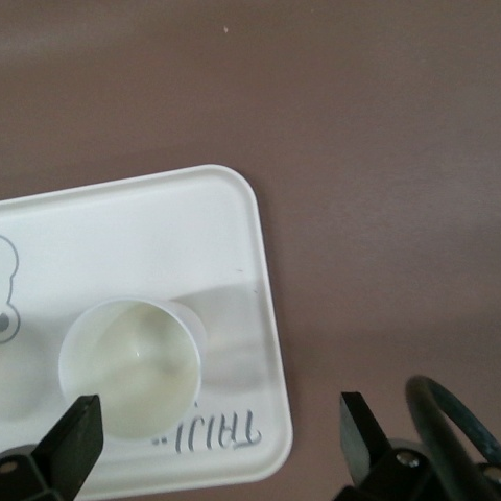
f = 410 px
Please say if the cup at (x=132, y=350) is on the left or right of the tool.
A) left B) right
A
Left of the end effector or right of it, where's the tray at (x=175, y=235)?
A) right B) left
B
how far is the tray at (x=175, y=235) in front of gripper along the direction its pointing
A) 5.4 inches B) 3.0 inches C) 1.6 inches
A
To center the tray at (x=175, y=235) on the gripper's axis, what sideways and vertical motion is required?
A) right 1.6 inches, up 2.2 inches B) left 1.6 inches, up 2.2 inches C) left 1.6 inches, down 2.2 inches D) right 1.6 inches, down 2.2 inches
B
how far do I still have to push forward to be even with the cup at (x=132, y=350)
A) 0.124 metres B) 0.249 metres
A
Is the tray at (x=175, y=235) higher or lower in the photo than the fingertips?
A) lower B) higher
B
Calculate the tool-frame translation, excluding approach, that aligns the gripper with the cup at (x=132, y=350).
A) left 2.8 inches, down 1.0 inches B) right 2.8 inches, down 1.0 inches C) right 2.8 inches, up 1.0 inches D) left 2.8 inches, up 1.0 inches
A
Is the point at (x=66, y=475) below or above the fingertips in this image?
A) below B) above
A
